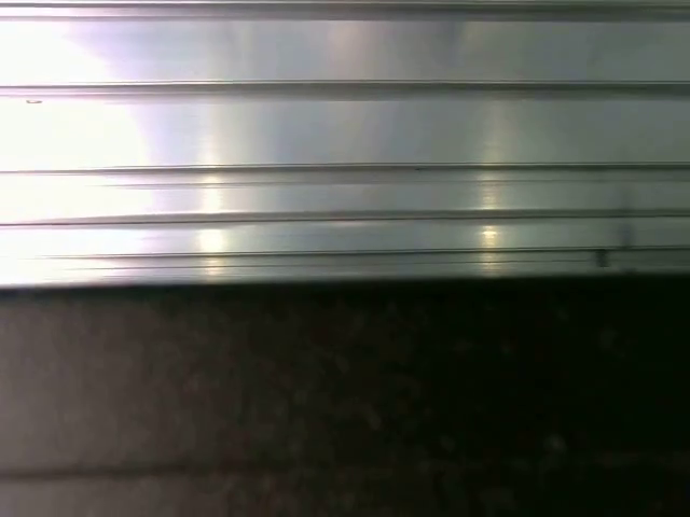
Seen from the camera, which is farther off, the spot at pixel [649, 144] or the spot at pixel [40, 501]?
the spot at pixel [649, 144]

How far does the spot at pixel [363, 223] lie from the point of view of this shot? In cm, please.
21.4 cm

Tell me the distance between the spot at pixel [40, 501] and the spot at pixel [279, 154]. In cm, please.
17.6 cm

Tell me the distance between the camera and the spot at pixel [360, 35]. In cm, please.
20.3 cm

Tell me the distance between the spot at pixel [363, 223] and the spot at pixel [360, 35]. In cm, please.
9.0 cm

